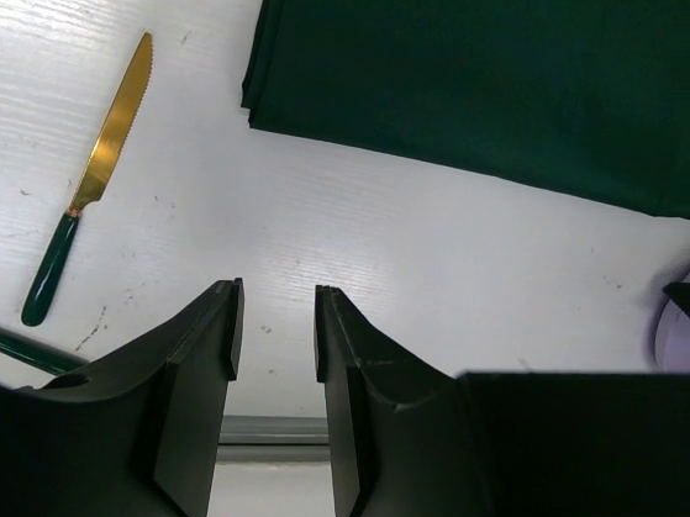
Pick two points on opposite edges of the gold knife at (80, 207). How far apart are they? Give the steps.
Physical size ≈ 18.8 cm
Endpoints: (28, 324), (151, 49)
Size in the image = √((151 - 28)² + (324 - 49)²) = 301 px
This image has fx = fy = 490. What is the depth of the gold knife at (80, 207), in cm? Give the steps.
Depth = focal length · physical size / size in the image = 490 · 18.8 / 301 = 30.6 cm
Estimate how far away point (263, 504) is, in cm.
43.5
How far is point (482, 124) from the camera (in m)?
0.34
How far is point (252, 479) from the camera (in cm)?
41.9
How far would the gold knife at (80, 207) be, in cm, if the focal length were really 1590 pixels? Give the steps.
Depth = focal length · physical size / size in the image = 1590 · 18.8 / 301 = 99.3 cm
